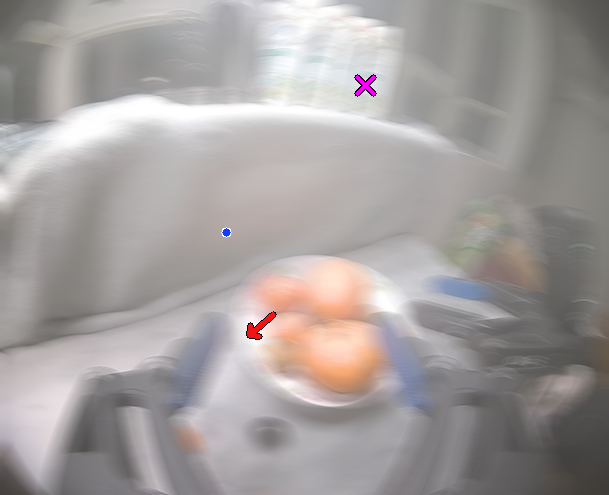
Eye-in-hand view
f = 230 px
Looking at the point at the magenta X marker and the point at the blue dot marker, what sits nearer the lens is the point at the blue dot marker.
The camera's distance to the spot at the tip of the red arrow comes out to 19.5 cm.
